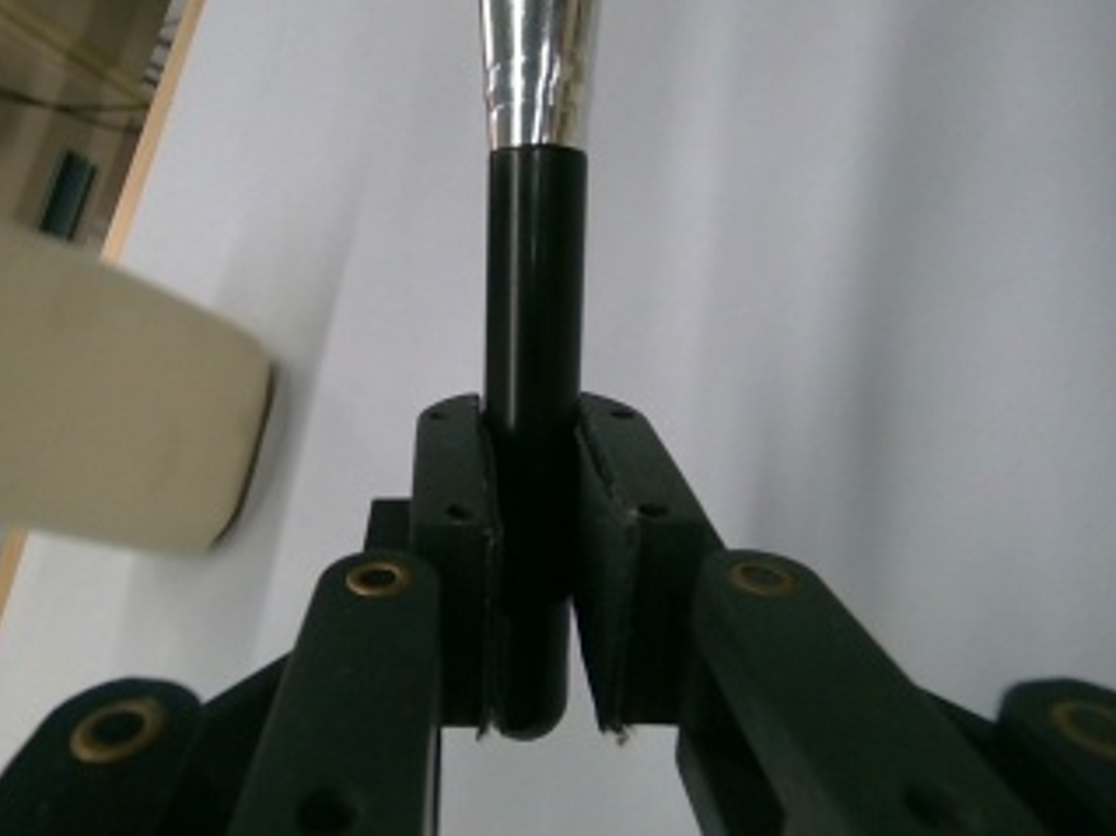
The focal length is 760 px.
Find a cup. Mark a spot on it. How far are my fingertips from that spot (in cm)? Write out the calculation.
Where the fingertips would meet: pixel (514, 466), depth ≈ 11.4 cm
Cup: pixel (36, 404), depth ≈ 20.1 cm
Forward = object depth − fingertip depth = 20.1 − 11.4 = 8.7 cm
Right of the fingertips ≈ -12.0 cm
Down from the fingertips ≈ -1.1 cm
Total distance = √(forward² + right² + down²) = √(8.7² + (-12.0)² + (-1.1)²) = 14.9 cm
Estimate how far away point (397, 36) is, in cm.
27.6
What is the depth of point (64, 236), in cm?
134.5
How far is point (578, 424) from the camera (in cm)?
9.2
